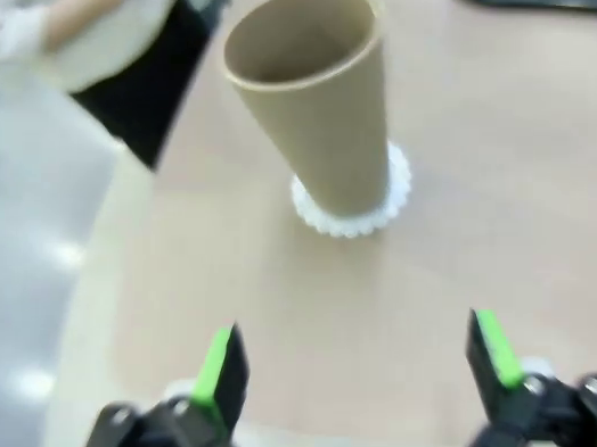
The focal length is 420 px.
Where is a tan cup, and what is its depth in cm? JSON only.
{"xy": [303, 57], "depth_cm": 26.2}
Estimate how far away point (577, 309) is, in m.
0.248
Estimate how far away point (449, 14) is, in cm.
41.9
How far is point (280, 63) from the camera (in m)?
0.257
